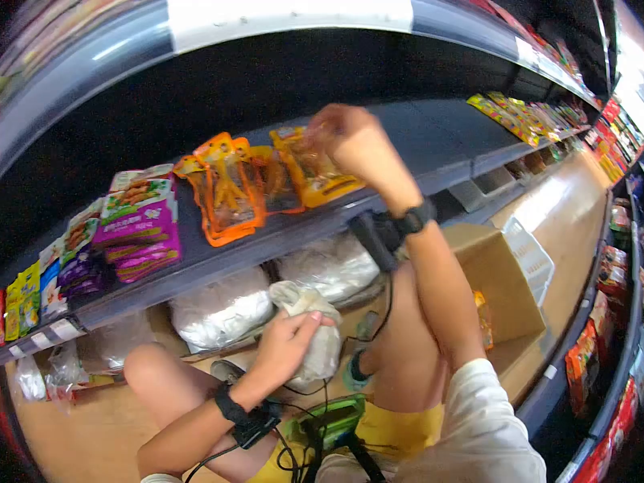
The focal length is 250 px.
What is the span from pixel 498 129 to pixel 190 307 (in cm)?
98.9

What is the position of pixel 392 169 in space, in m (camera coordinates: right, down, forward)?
(0.071, -0.072, 0.234)

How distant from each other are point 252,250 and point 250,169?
14.0cm

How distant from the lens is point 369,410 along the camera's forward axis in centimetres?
36.9

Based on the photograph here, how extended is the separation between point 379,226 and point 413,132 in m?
0.409

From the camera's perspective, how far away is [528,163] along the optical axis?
1001 mm

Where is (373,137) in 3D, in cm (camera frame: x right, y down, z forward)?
(5.3, -10.6, 23.5)

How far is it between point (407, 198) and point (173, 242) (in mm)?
304

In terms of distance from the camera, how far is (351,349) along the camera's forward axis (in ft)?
2.195

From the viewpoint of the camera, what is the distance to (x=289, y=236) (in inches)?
15.18

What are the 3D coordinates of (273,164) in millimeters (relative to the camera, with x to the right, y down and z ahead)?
(-82, -130, 399)

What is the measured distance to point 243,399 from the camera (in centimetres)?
24.1

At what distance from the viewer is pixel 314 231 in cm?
39.6

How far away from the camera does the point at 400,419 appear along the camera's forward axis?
0.985 ft

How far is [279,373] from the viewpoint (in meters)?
0.262

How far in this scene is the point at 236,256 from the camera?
1.247 ft

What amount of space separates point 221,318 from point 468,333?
0.461m
